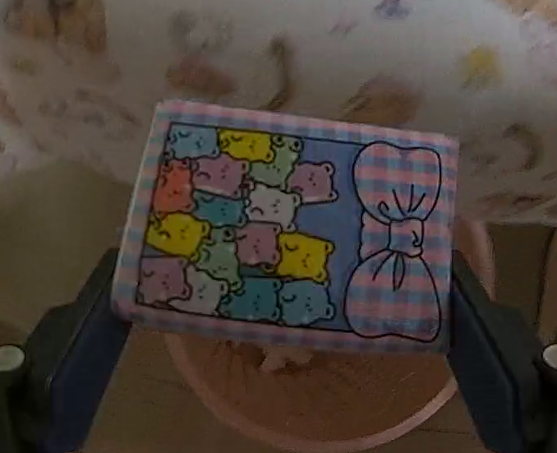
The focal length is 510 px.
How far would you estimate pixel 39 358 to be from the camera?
0.08m

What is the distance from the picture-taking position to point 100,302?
98mm

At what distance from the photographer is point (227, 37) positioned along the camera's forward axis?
13.8cm

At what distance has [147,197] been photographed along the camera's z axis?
10.7 centimetres

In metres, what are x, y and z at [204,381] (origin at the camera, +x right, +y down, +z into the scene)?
(-0.047, 0.103, 0.317)

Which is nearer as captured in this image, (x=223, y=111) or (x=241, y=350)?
(x=223, y=111)

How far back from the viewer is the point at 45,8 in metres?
0.13

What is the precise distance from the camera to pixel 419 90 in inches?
5.83

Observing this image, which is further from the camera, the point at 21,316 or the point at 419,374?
the point at 21,316

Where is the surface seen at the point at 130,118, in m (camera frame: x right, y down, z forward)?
(-0.064, -0.045, 0.208)

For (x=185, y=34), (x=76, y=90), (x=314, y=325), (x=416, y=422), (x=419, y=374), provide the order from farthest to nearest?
(x=419, y=374)
(x=416, y=422)
(x=76, y=90)
(x=185, y=34)
(x=314, y=325)

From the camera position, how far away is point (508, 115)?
154 millimetres

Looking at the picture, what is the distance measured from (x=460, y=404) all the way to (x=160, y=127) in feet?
1.85

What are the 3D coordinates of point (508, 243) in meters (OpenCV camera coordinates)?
(0.293, 0.032, 0.600)

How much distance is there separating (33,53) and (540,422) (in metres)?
0.18

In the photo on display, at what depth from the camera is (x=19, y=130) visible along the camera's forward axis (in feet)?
0.74

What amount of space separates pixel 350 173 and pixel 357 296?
27mm

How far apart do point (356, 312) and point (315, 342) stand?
0.01 m

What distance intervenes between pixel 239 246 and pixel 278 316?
17 mm

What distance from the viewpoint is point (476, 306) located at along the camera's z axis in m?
0.10

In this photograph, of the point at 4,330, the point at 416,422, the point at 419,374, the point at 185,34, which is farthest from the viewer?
the point at 4,330

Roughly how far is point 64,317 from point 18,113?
157 millimetres

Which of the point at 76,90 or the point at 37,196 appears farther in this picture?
the point at 37,196
